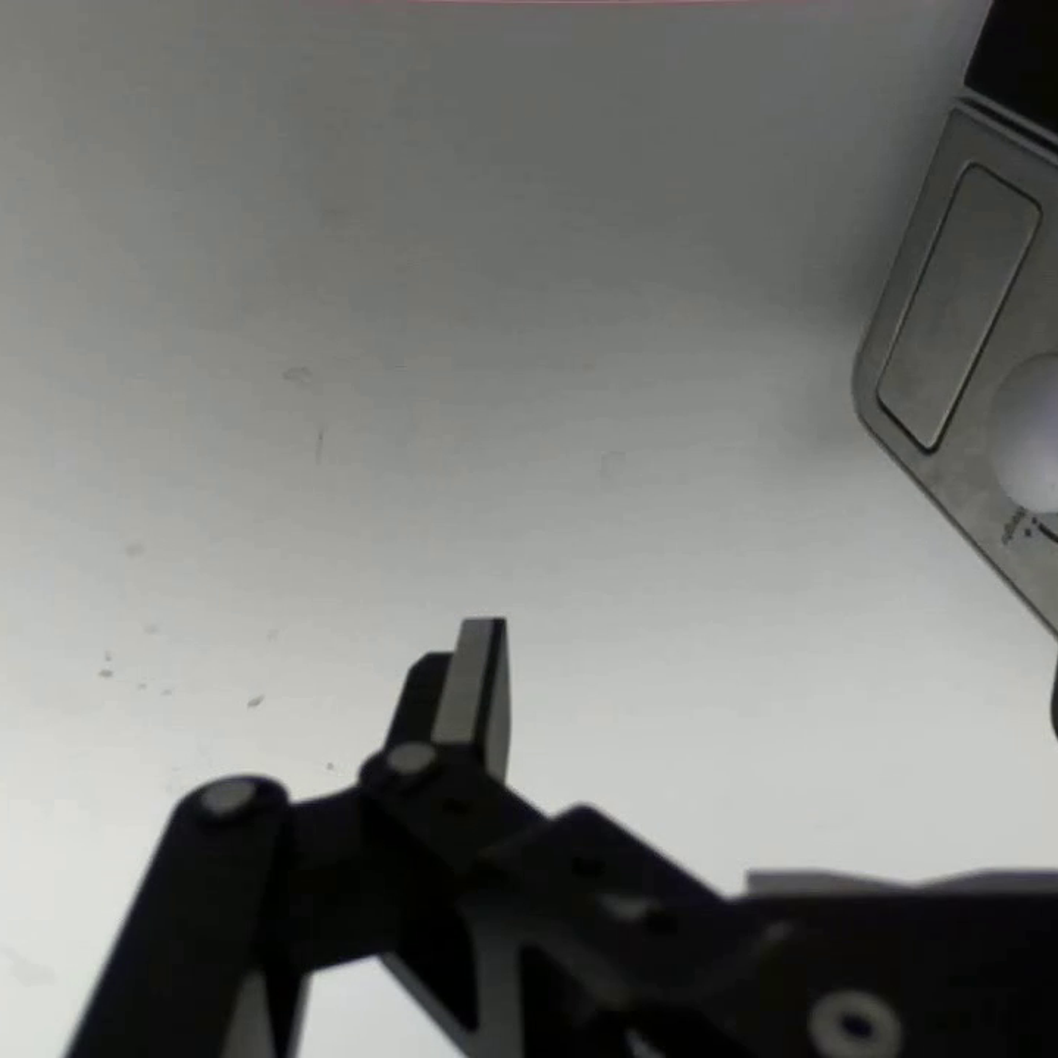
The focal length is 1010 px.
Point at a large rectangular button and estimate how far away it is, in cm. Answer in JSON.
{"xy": [989, 222], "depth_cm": 21.1}
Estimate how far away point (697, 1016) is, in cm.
7.2
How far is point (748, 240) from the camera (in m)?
0.241
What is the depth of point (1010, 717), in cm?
41.7
